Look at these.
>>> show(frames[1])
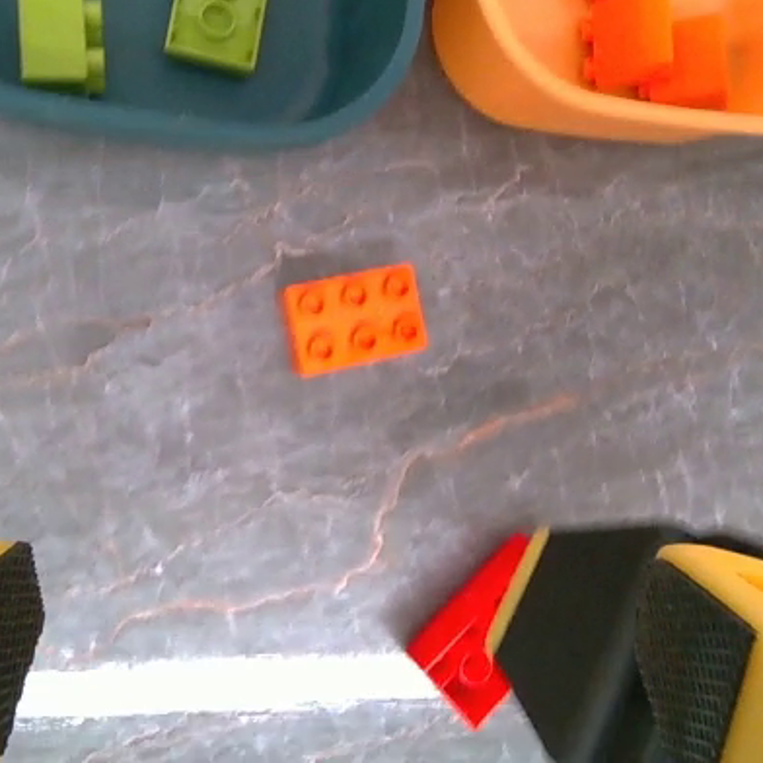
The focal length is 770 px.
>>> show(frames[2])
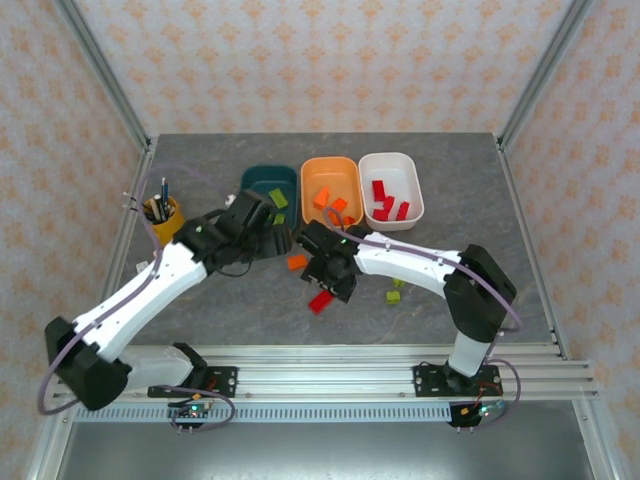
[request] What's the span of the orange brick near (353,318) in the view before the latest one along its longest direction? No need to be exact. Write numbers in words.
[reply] fifty millimetres
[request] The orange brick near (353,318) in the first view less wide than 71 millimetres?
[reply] yes
